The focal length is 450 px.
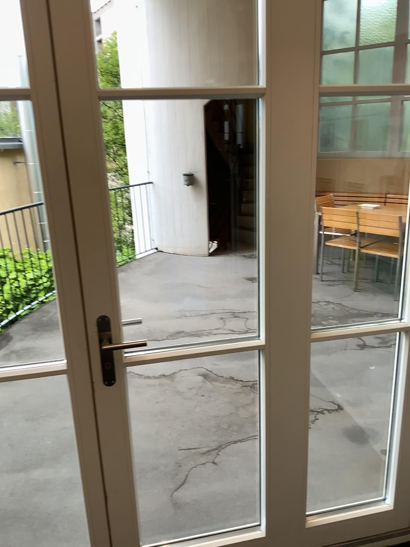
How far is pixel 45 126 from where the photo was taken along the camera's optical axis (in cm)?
119

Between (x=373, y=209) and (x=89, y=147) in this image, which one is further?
(x=373, y=209)

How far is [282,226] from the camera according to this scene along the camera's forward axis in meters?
1.40

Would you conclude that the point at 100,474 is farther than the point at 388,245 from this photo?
No

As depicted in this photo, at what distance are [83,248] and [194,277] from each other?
2853 millimetres

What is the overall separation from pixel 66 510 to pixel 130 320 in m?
2.14

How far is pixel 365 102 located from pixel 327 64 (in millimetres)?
471

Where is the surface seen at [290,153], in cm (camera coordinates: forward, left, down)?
(134, -26, -34)

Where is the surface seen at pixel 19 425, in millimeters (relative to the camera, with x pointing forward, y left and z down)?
(2637, 1073, 915)

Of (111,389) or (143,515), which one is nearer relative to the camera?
(111,389)

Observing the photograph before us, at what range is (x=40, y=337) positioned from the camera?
3570 millimetres

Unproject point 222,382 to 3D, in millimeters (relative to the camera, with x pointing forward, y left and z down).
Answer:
(3078, -122, 779)

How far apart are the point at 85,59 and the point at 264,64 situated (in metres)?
0.49

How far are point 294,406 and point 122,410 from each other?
1.93ft

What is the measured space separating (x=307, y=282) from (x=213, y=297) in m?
2.73

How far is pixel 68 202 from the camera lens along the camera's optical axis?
4.11 feet

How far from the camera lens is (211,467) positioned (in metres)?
2.27

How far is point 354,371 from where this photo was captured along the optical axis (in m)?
2.49

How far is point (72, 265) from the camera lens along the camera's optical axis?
1287 millimetres

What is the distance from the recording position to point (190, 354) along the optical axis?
4.61 feet

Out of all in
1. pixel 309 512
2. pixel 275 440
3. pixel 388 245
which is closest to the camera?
pixel 275 440

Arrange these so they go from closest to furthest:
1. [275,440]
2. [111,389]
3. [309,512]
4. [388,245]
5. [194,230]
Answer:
[111,389]
[275,440]
[309,512]
[388,245]
[194,230]

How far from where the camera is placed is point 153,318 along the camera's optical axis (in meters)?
4.12
